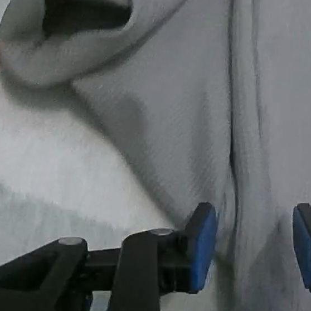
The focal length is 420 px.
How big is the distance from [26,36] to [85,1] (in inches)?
1.20

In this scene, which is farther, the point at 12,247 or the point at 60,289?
the point at 12,247

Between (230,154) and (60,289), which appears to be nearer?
(60,289)

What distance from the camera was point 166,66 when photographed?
18.5 cm

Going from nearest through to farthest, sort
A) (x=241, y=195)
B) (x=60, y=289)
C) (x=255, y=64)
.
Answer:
(x=60, y=289), (x=241, y=195), (x=255, y=64)

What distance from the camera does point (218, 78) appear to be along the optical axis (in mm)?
183

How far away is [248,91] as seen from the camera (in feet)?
0.58

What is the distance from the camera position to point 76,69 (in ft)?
0.58

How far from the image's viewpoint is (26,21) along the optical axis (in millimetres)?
169

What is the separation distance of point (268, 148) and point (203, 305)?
73 millimetres

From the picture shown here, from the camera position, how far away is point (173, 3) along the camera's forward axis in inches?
7.62

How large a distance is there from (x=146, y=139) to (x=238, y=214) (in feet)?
0.16

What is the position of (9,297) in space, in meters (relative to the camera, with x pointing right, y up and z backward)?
(-0.029, -0.027, -0.074)

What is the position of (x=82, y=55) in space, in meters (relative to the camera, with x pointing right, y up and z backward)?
(-0.032, 0.041, -0.172)

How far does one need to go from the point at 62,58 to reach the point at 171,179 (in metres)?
0.07

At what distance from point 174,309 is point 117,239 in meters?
0.04

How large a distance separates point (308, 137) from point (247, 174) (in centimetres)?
4.4

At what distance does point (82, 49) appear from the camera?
17.1 cm

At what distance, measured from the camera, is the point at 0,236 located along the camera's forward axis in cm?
17.1

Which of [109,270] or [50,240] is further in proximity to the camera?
[50,240]

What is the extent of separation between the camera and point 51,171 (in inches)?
7.37

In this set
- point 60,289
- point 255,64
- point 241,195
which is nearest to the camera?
point 60,289

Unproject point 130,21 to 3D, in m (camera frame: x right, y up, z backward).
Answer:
(-0.012, 0.056, -0.171)
